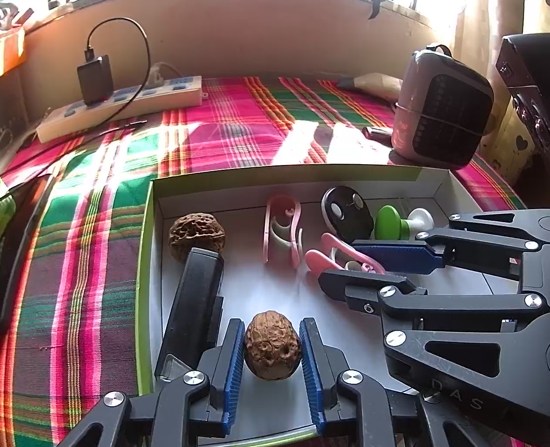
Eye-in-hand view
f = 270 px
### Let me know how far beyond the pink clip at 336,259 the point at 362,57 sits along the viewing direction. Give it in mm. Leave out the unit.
312

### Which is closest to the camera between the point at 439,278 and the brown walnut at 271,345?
brown walnut at 271,345

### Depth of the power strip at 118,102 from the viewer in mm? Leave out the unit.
283

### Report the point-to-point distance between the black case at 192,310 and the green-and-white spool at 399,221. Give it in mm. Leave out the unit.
126

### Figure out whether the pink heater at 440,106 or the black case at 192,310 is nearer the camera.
black case

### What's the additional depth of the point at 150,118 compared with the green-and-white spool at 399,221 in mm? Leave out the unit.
140

